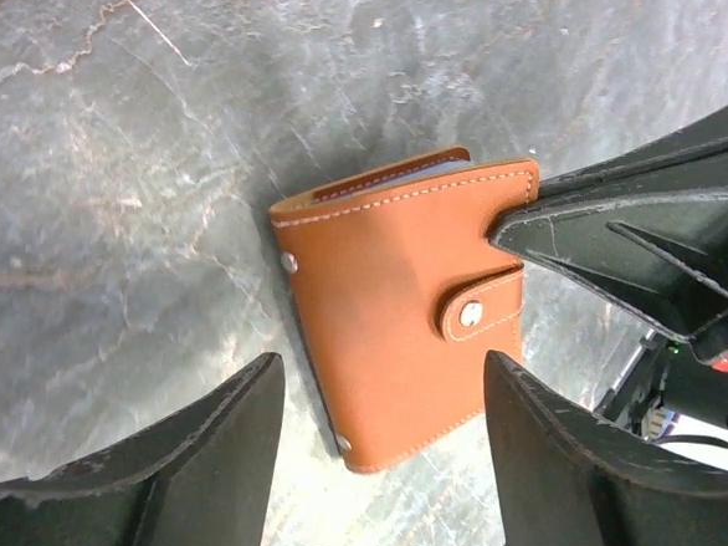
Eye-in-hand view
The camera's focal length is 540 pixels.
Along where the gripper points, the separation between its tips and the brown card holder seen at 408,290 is 30 mm.
